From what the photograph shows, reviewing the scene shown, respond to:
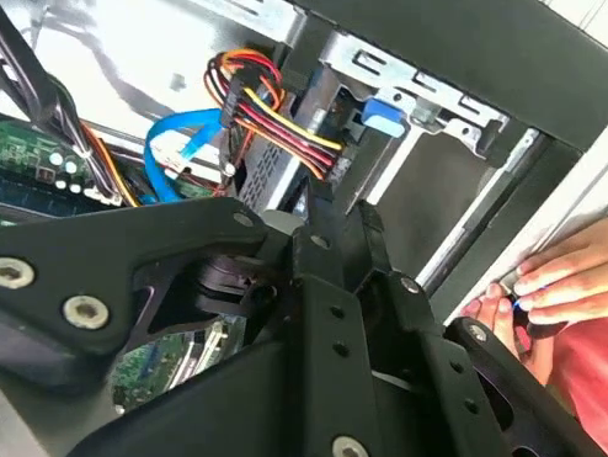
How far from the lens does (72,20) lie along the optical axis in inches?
11.55

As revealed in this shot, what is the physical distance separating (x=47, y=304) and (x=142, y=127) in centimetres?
29.3

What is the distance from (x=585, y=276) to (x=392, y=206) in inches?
9.63

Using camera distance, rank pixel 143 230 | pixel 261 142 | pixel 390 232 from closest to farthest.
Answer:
pixel 143 230 → pixel 261 142 → pixel 390 232

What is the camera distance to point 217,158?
1.171 ft

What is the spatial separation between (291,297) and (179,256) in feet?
0.079

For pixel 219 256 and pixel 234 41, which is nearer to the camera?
pixel 219 256

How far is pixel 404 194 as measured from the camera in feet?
0.986

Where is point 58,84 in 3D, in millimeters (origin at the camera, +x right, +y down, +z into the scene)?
(-126, -74, 251)

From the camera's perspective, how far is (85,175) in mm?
331

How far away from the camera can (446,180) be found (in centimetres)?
26.2

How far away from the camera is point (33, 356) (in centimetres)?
6.5

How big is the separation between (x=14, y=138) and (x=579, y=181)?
1.511ft

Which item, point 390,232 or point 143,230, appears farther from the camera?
point 390,232

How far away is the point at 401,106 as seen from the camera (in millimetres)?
193

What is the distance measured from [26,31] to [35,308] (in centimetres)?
22.4

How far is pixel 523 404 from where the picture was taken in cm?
10.3

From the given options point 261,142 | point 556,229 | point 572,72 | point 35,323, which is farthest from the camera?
point 556,229

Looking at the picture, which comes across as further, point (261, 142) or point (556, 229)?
point (556, 229)

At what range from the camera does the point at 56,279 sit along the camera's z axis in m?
0.073

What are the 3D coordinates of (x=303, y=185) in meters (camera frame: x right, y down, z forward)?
(0.000, -0.019, 0.214)

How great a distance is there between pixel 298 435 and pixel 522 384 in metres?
0.064

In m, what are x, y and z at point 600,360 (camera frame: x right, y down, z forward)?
(0.381, 0.169, 0.618)
